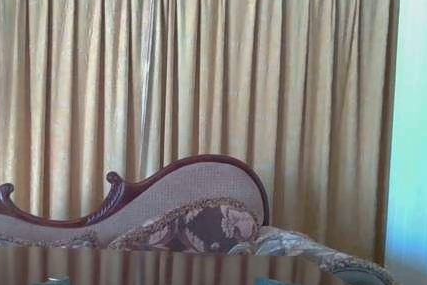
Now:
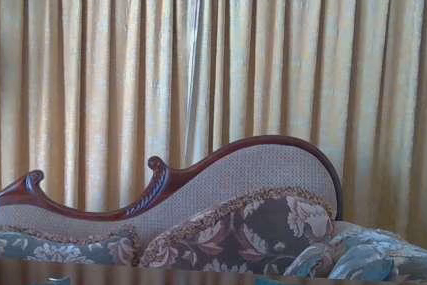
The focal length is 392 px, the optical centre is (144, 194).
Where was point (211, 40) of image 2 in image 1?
[162, 71]
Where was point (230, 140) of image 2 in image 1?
[179, 157]
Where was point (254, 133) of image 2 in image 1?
[199, 152]
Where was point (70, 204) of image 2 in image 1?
[36, 213]
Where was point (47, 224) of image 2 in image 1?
[17, 231]
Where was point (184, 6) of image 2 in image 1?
[138, 41]
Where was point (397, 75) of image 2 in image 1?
[316, 105]
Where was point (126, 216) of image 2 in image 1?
[87, 223]
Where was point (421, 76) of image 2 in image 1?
[334, 106]
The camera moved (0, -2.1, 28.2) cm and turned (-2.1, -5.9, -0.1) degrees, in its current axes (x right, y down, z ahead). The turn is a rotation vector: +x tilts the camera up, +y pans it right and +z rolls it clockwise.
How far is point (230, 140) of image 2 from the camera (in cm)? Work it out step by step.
In image 1: (179, 157)
Lens distortion: small
Without the rotation = (179, 157) rotated by (2.1, 5.9, 0.1) degrees = (221, 142)
Disparity in x = 221 − 230 = -9 px, too small to triangulate
Estimated depth ≈ 223.8 cm
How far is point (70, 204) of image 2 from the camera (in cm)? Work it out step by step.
In image 1: (36, 213)
Lens distortion: small
Without the rotation = (36, 213) rotated by (2.1, 5.9, 0.1) degrees = (78, 198)
Disparity in x = 78 − 70 = 8 px, too small to triangulate
Estimated depth ≈ 232.4 cm
